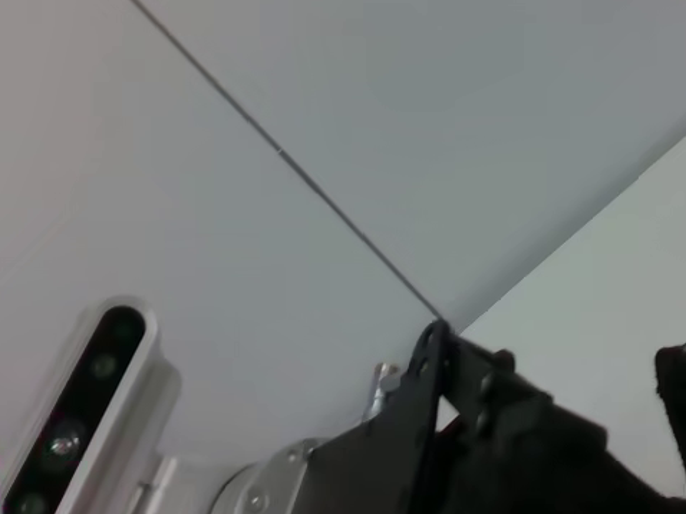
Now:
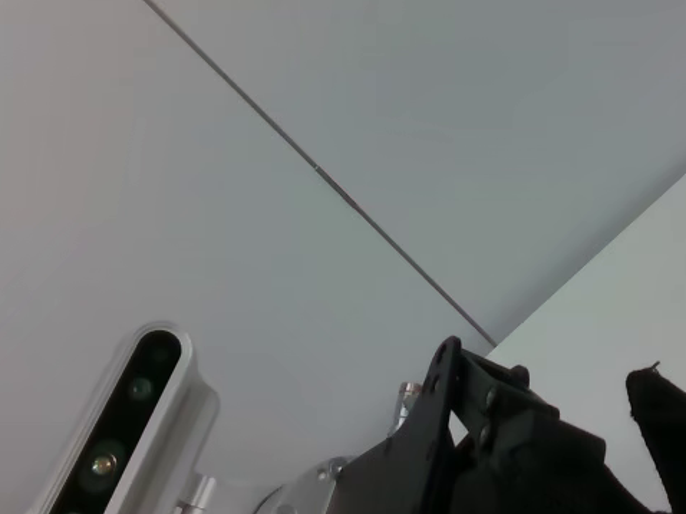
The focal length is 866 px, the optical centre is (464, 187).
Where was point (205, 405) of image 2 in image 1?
[168, 384]
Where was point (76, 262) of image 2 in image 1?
[34, 238]
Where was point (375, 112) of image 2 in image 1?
[345, 94]
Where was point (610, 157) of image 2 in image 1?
[580, 146]
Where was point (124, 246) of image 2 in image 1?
[83, 223]
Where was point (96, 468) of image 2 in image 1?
[56, 448]
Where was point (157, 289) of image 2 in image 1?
[116, 268]
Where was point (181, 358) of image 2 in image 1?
[145, 335]
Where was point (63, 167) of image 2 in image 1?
[22, 140]
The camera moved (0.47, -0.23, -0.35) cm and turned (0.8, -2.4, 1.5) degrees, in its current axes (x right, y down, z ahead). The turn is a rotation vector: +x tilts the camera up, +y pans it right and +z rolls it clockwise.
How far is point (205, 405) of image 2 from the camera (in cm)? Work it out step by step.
Same point in image 1: (168, 384)
Lens distortion: small
With the camera's turn undone = (168, 384) rotated by (-0.8, 2.4, -1.5) degrees = (212, 401)
Parallax in x = 212 - 205 = 7 px, too small to triangulate
Depth by eye ≈ 32.7 cm
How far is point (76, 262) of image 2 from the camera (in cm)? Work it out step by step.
Same point in image 1: (34, 238)
Lens distortion: small
With the camera's turn undone = (34, 238) rotated by (-0.8, 2.4, -1.5) degrees = (80, 260)
Parallax in x = 80 - 76 = 4 px, too small to triangulate
Depth by eye ≈ 62.5 cm
